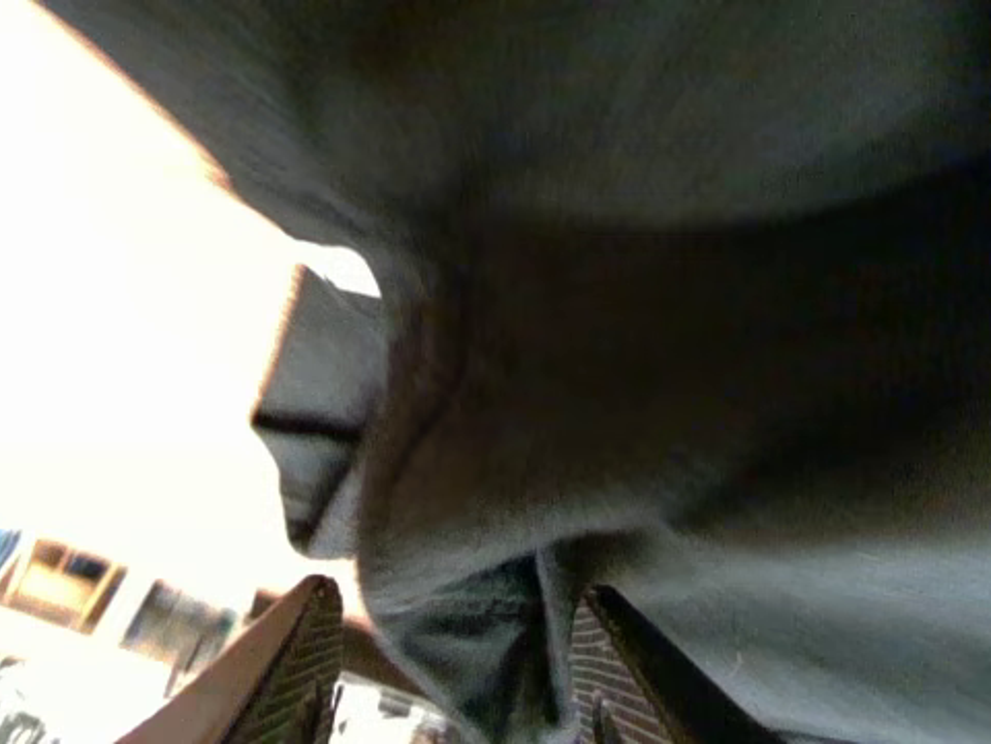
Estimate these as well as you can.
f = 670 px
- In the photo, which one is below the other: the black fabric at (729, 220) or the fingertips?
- The fingertips.
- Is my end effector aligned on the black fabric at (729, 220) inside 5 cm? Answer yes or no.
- No.
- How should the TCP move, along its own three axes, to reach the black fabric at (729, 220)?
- Right 3.5 cm, up 5.2 cm, forward 1.5 cm.
